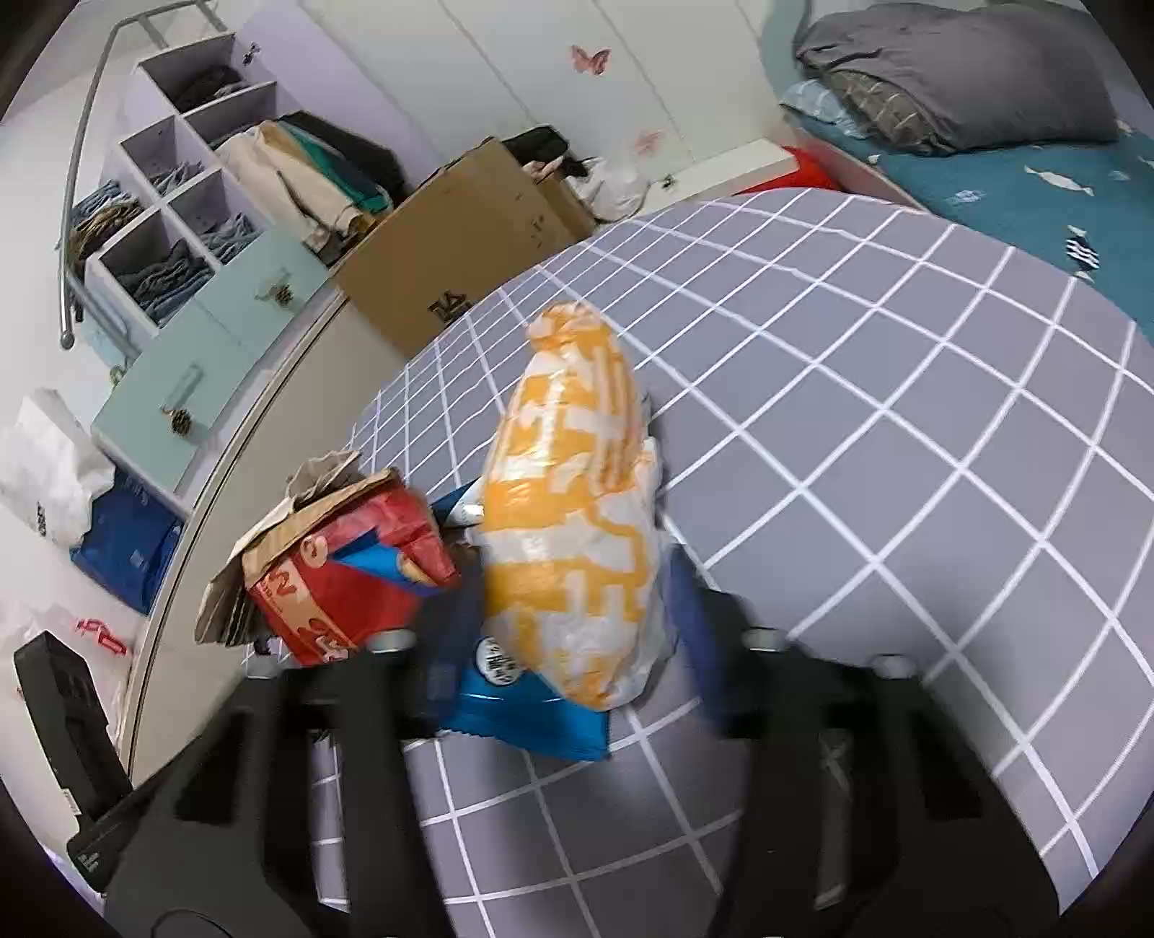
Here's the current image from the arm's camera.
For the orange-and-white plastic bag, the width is 2in.
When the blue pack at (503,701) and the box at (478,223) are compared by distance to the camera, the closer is the blue pack.
